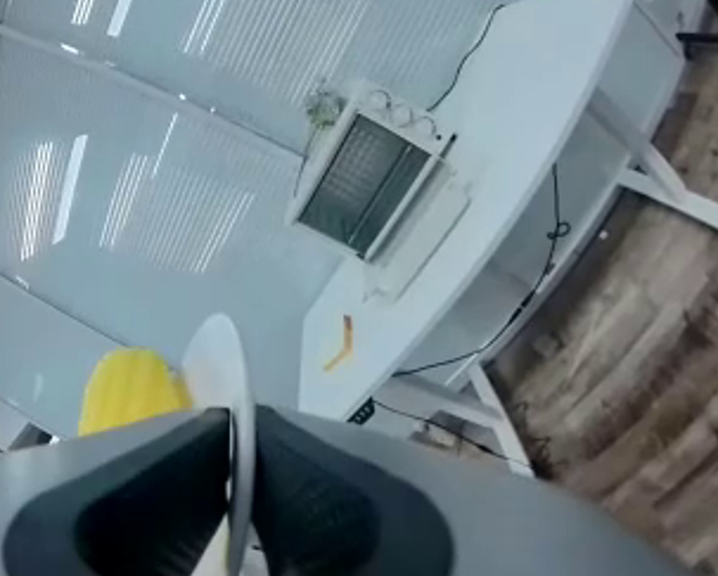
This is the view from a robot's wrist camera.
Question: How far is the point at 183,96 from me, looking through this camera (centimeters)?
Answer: 93.2 cm.

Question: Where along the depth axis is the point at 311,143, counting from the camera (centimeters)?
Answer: 104.1 cm.

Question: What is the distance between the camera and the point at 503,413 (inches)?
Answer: 54.4 in.

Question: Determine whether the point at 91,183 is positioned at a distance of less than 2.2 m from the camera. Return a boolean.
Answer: True

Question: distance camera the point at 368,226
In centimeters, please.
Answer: 98.6 cm.

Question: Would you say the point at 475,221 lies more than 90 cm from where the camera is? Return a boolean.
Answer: False

